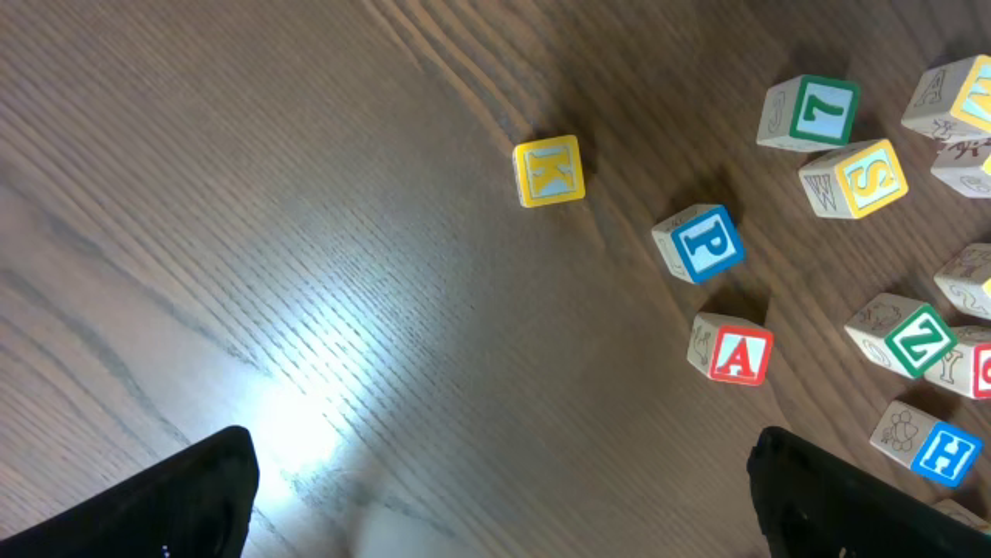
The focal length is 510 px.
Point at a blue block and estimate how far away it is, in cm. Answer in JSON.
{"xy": [951, 448], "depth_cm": 26.7}
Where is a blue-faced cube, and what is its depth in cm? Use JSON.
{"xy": [920, 440], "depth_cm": 26.8}
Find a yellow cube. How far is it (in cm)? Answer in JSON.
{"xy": [545, 160], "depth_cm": 23.9}
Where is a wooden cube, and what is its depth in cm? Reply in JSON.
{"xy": [810, 103], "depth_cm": 23.7}
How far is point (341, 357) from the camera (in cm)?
28.3
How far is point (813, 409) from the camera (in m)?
0.294
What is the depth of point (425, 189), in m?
0.269
